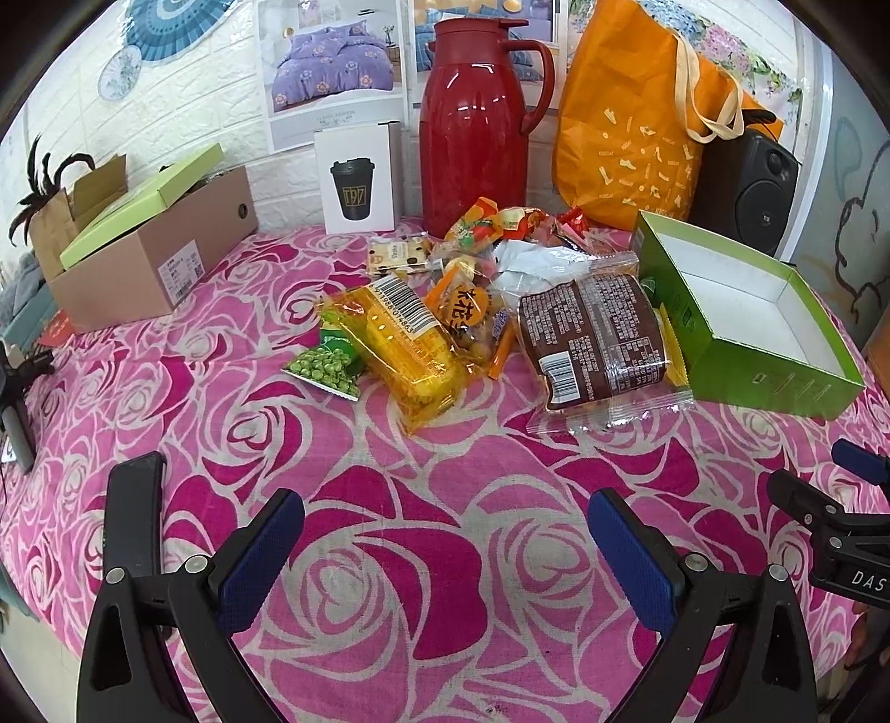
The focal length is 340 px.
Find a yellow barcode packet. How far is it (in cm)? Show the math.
Location: (400, 340)
Opposite edges: (358, 287), (446, 409)
Span in the image = √((446 − 358)² + (409 − 287)²) = 150 px
True span ≈ 9.7 cm
Depth = focal length × true span ÷ span in the image = 340 × 9.7 ÷ 150 = 22.0 cm
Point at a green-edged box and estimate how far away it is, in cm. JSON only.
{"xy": [733, 332], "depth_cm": 27.6}
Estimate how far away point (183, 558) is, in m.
0.147
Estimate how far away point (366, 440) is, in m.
0.208
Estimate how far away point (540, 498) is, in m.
0.179
